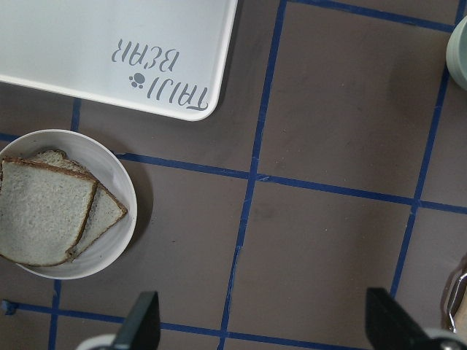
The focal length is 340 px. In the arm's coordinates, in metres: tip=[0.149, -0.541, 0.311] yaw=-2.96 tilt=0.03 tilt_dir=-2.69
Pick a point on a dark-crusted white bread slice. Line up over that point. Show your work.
Dark-crusted white bread slice: at (46, 200)
Going straight down, the gripper lands at: (237, 197)
Gap right in the image: about -0.247 m
Gap up in the image: about 0.007 m
Image right, in the arm's axes = (cos(yaw), sin(yaw)) = (cos(-2.96), sin(-2.96)) = (-0.984, -0.181)
Image up, in the arm's axes = (-sin(yaw), cos(yaw)) = (0.181, -0.984)
Move = gap right * image right + gap up * image up = -0.247 * (-0.984, -0.181) + 0.007 * (0.181, -0.984) = (0.244, 0.038) m
Goal = tip + move = (0.149, -0.541) + (0.244, 0.038) = (0.393, -0.503) m
Distance to move = sqrt(0.244^2 + 0.038^2) = 0.247 m
Already lined up (within 0.02 m)? 0.247 >= 0.02, so no
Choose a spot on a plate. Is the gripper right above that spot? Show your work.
Plate: at (82, 149)
Going straight down, the gripper lands at: (237, 197)
Gap right in the image: about -0.204 m
Gap up in the image: about 0.072 m
Image right, in the arm's axes = (cos(yaw), sin(yaw)) = (cos(-2.96), sin(-2.96)) = (-0.984, -0.181)
Image up, in the arm's axes = (-sin(yaw), cos(yaw)) = (0.181, -0.984)
Move = gap right * image right + gap up * image up = -0.204 * (-0.984, -0.181) + 0.072 * (0.181, -0.984) = (0.214, -0.034) m
Goal = tip + move = (0.149, -0.541) + (0.214, -0.034) = (0.363, -0.575) m
Distance to move = sqrt(0.214^2 + (-0.034)^2) = 0.217 m
Lined up (within 0.02 m)? 0.217 >= 0.02, so no
